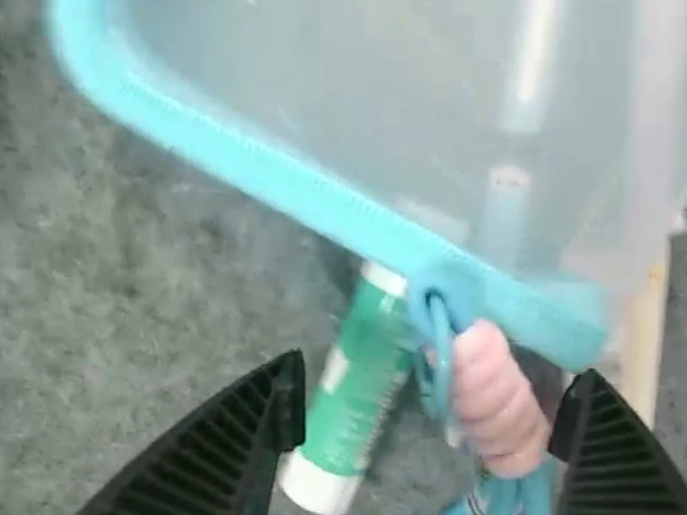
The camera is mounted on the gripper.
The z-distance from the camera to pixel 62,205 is 150 millimetres.
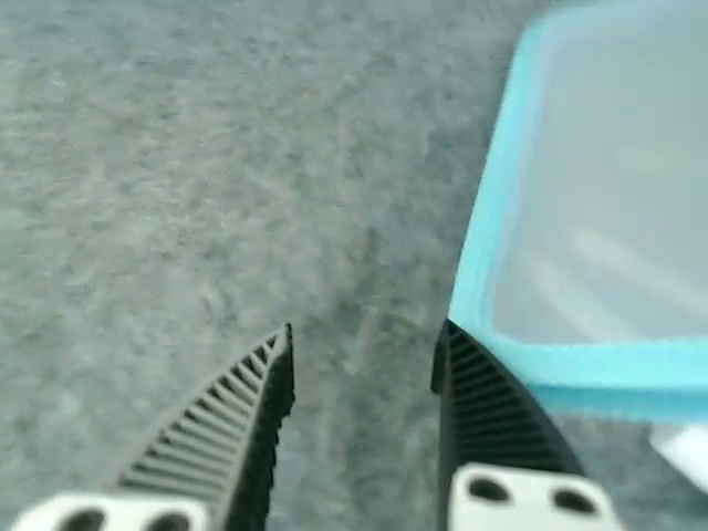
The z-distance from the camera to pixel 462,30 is 246 millimetres.
